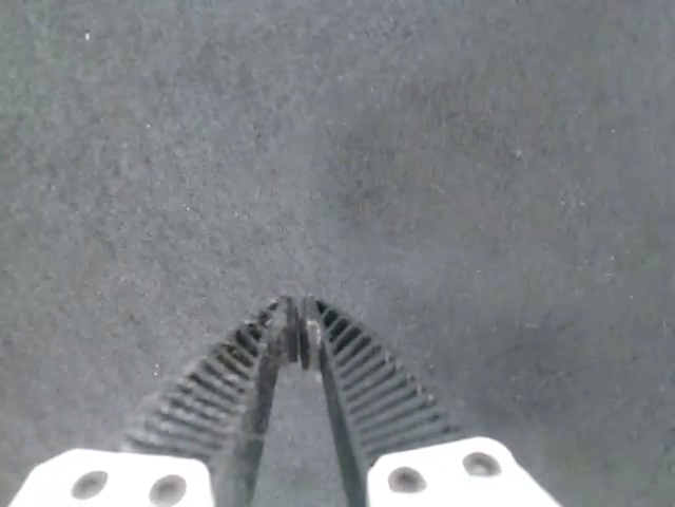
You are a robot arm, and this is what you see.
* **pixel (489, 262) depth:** 16.0 centimeters
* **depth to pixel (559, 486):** 17.4 centimeters
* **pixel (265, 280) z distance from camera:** 16.0 centimeters
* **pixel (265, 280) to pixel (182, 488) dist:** 9.0 centimeters
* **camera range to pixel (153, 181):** 15.4 centimeters
